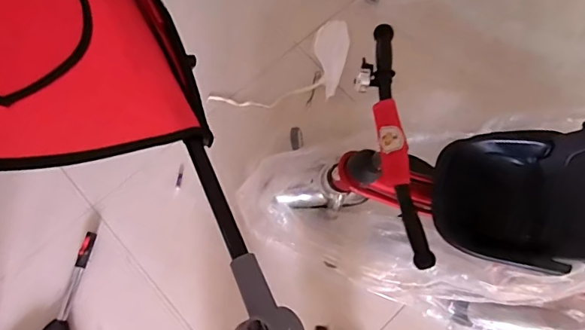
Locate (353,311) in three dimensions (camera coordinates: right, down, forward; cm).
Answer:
(18.2, 43.4, 133.5)

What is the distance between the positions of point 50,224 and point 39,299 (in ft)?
0.685

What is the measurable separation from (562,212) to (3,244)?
1405mm

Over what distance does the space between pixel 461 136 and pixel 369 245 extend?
336 mm

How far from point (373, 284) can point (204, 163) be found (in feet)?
3.237

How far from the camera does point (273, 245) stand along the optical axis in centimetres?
116.9

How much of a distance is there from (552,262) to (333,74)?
835 mm

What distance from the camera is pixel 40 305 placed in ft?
4.082

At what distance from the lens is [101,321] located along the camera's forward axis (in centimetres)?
123.1

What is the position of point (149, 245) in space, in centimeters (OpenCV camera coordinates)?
(-41.3, 23.1, 130.0)

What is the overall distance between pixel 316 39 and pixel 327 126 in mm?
322

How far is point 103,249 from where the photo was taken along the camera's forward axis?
1.276 m

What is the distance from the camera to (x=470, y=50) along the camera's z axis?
4.798 ft

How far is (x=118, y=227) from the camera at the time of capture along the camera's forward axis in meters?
1.297

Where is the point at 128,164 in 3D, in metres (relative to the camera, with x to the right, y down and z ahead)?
(-0.484, -0.001, 1.325)

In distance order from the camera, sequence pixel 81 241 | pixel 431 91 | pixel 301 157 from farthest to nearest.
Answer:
pixel 431 91
pixel 81 241
pixel 301 157

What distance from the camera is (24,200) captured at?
4.189 feet

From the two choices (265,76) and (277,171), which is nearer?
(277,171)

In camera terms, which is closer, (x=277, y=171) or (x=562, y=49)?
(x=277, y=171)

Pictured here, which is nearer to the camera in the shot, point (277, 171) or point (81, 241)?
point (277, 171)

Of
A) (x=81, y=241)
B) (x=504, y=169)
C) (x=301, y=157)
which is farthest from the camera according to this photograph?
(x=81, y=241)

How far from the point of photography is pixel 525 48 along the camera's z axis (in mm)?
1415

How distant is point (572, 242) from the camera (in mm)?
867
